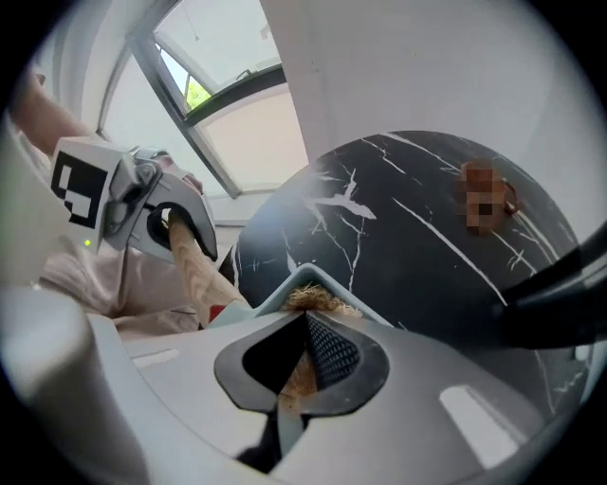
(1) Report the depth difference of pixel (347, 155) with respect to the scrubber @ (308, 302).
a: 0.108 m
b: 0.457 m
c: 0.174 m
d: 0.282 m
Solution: a
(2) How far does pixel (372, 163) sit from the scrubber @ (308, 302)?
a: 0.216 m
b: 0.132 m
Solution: a
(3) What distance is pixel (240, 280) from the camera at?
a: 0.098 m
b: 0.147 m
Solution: b
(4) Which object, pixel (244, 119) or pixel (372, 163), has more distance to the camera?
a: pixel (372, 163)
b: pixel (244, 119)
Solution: b
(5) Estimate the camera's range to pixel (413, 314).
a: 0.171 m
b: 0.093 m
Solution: b
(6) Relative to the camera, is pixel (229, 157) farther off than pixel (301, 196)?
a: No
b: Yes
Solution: b
